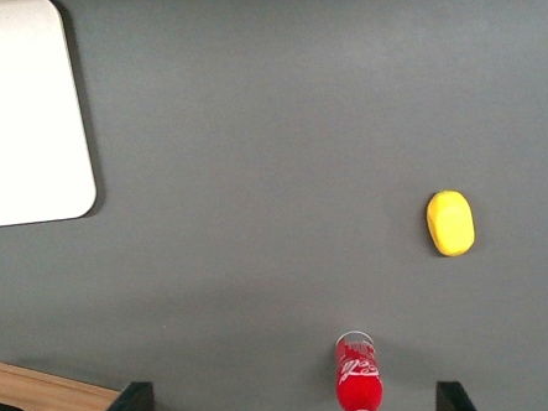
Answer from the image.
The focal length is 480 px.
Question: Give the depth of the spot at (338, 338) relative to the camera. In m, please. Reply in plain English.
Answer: Roughly 0.626 meters.

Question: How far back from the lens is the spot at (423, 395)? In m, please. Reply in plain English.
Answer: 0.626 meters from the camera.

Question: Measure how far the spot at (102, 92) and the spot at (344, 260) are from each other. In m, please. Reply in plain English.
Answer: About 0.366 meters apart.

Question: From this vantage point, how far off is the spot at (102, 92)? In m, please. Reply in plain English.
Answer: That's 0.610 meters.

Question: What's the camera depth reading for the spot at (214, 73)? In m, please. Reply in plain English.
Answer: 0.593 meters from the camera.

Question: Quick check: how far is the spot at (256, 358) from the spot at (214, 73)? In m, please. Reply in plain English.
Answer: roughly 0.372 meters

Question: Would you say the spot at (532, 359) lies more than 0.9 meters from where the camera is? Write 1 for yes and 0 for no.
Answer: 0

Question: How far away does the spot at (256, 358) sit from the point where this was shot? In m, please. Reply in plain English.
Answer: The depth is 0.640 meters.

